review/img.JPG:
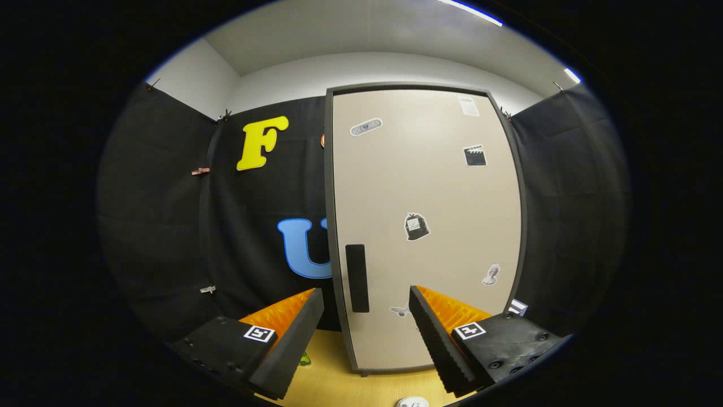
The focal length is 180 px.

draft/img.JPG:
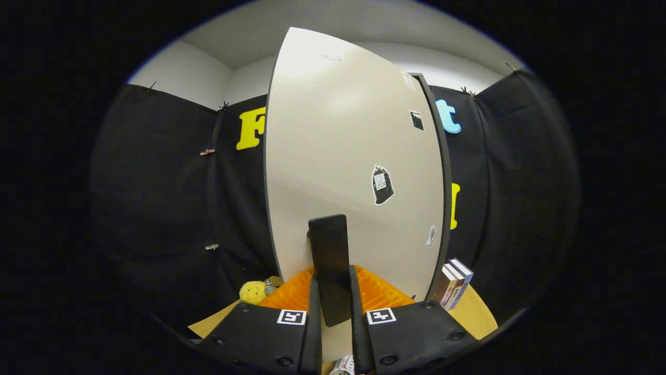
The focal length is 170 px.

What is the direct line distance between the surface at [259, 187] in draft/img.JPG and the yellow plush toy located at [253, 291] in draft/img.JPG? 0.61 m
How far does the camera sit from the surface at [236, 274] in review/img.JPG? 0.68 m
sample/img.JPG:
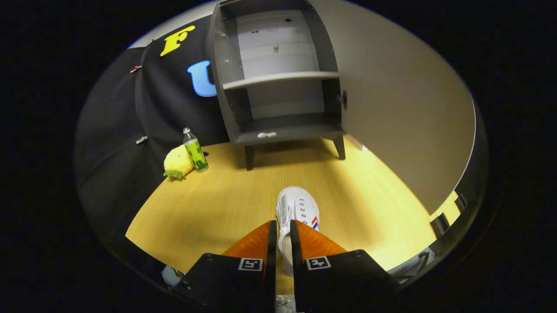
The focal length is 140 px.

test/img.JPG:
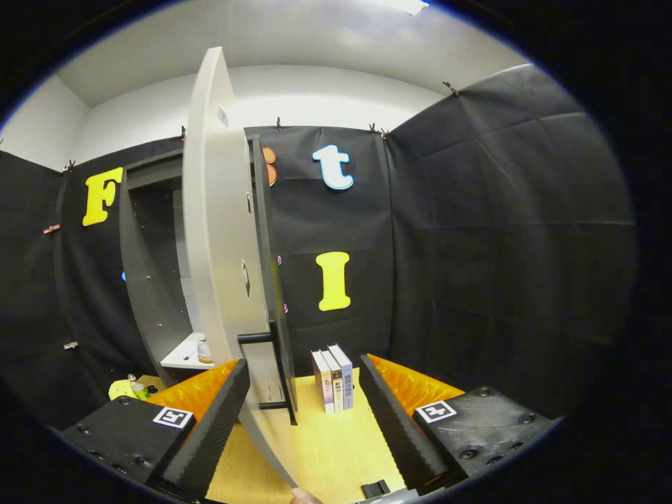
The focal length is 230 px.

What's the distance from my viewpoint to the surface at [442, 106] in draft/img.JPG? 0.73 m
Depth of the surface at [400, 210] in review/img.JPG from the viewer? 0.30 m
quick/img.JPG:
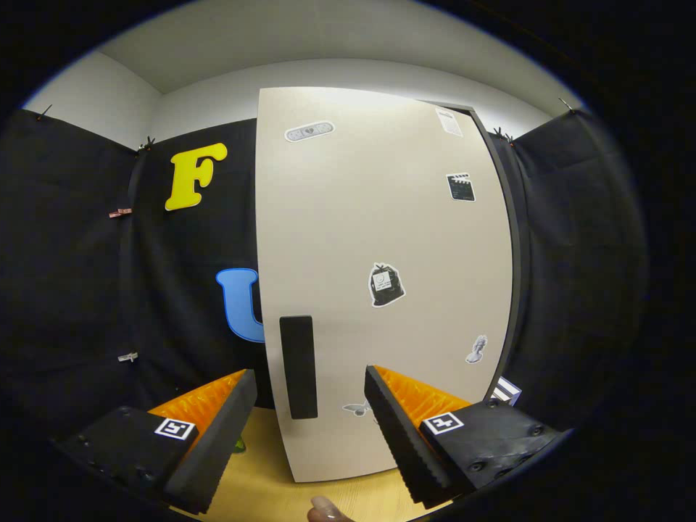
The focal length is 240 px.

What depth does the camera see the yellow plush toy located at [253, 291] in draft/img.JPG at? 0.57 m
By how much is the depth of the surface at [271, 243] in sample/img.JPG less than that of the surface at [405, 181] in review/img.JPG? 0.20 m
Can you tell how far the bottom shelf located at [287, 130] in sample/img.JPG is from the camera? 0.46 m
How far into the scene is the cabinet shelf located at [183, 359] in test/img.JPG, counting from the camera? 0.46 m
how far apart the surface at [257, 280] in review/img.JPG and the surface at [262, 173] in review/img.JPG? 0.56 m
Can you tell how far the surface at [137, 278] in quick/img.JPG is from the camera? 0.65 m
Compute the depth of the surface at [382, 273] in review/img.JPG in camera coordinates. 0.30 m
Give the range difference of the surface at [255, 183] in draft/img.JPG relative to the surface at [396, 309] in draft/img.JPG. 0.80 m
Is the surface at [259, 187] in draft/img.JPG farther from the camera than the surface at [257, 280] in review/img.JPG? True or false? true
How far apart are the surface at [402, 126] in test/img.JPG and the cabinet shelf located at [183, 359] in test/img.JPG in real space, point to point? 1.36 m
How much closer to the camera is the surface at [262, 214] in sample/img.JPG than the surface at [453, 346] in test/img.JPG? 0.46 m
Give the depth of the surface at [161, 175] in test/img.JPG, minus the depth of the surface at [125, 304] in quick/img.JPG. -0.19 m
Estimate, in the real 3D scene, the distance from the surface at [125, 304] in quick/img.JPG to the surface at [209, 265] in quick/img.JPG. 0.43 m
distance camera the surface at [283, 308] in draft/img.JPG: 0.07 m
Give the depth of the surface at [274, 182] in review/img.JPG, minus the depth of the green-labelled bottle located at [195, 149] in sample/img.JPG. 0.25 m
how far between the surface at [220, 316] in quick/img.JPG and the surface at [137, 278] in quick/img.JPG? 0.41 m
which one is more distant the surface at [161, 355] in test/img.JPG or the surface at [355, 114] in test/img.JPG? the surface at [355, 114] in test/img.JPG
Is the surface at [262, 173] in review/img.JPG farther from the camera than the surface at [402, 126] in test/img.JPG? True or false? false
